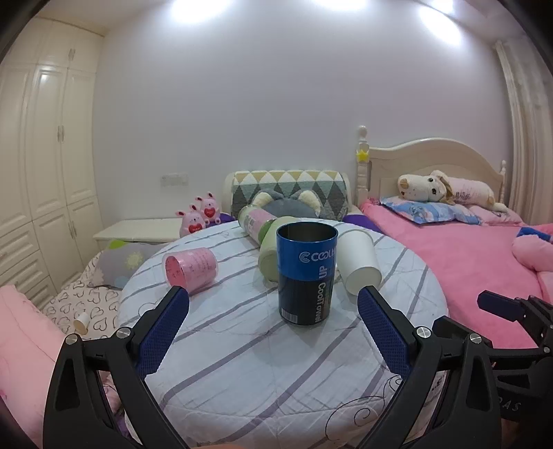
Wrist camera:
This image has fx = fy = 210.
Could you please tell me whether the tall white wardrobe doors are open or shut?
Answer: They are shut.
depth of pixel (377,66)
I need it in millimetres. Answer in JSON.
Answer: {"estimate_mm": 979}
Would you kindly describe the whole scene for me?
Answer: This is a bright bedroom with pale walls, white furniture and pink bedding, with soft toys resting towards the back. In the foreground, several cups in different colours sit on a white striped surface. Dark gripper fingers reach in from the bottom of the view.
Which is closer: the striped cloth located at (242,363), the white paper cup located at (359,263)? Answer in JSON.
Answer: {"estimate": "striped cloth"}
does the pale green cup located at (270,256) sit closer to the lens than the pink cup located at (190,269) does
Answer in JSON.
Answer: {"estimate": false}
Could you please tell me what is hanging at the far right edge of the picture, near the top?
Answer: It is a light-coloured curtain.
What's the distance from my viewpoint to pixel (382,64) in millimetres? Answer in JSON.
Answer: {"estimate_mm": 966}
